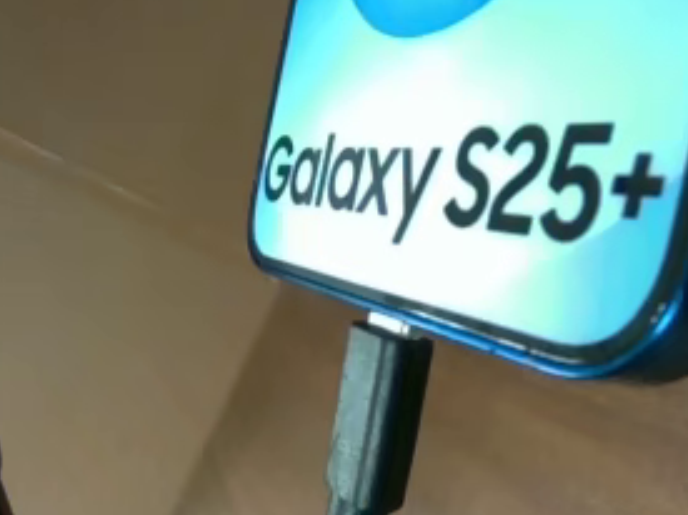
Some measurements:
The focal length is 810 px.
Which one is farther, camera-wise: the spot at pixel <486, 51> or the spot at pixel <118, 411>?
the spot at pixel <118, 411>
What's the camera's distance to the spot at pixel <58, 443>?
~876 mm
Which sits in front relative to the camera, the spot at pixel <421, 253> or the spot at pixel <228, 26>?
the spot at pixel <421, 253>
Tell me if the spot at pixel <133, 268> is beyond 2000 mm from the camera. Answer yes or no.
no
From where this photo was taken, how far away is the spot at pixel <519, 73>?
~73 mm
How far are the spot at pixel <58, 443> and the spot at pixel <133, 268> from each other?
~209 mm
